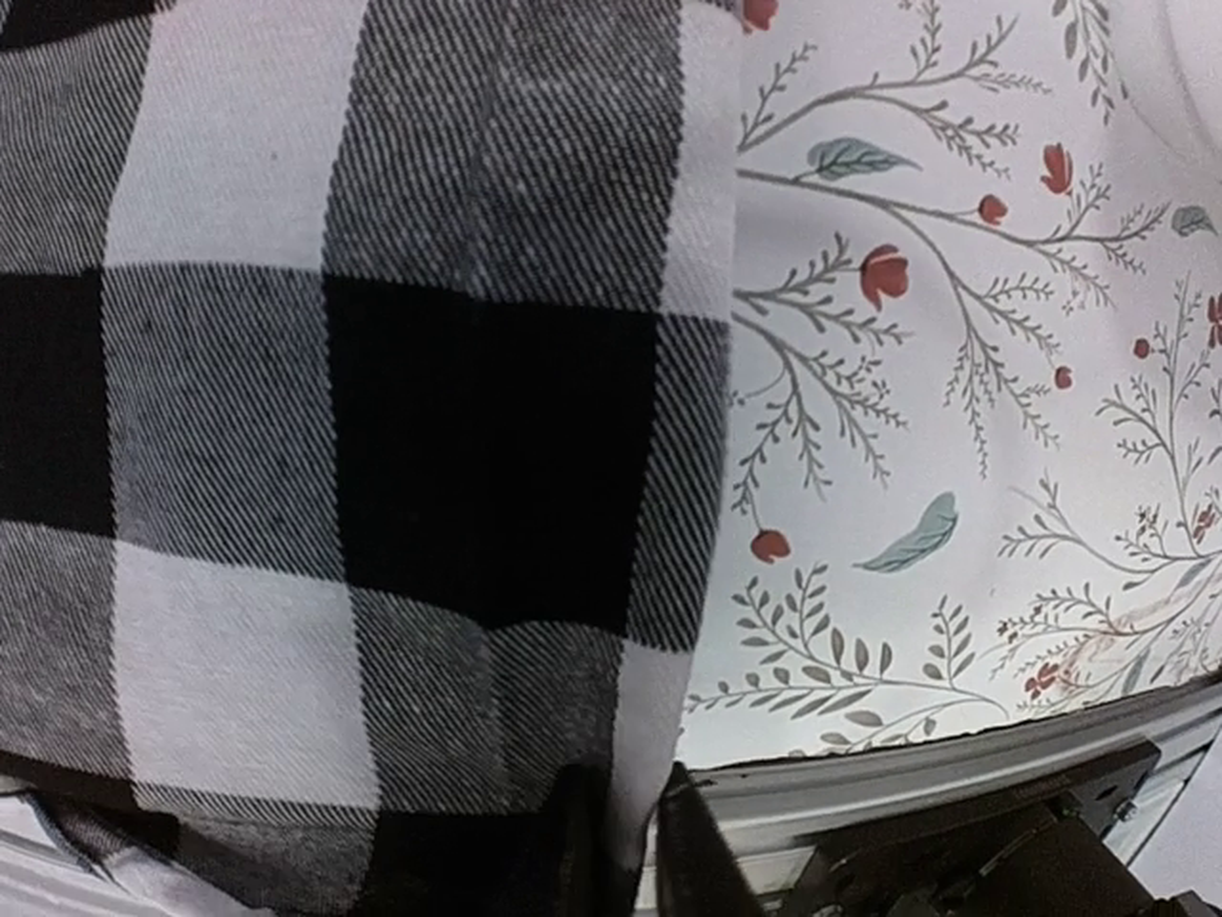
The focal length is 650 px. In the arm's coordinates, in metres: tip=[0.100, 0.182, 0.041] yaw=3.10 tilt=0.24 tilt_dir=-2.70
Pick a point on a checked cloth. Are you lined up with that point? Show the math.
Checked cloth: pixel (367, 272)
Where the gripper would land: (584, 665)
Offset right in the picture ≈ -0.030 m
Offset up in the picture ≈ 0.078 m
Picture right, in the arm's axes = (cos(yaw), sin(yaw)) = (cos(3.10), sin(3.10)) = (-0.999, 0.042)
Picture up, in the arm's axes = (-sin(yaw), cos(yaw)) = (-0.042, -0.999)
Move = offset right * picture right + offset up * picture up = -0.030 * (-0.999, 0.042) + 0.078 * (-0.042, -0.999) = (0.027, -0.079) m
Target = tip + move = (0.100, 0.182) + (0.027, -0.079) = (0.127, 0.103) m
Distance to move = sqrt(0.027^2 + (-0.079)^2) = 0.083 m
Lined up (within 0.02 m)? 0.083 >= 0.02, so no
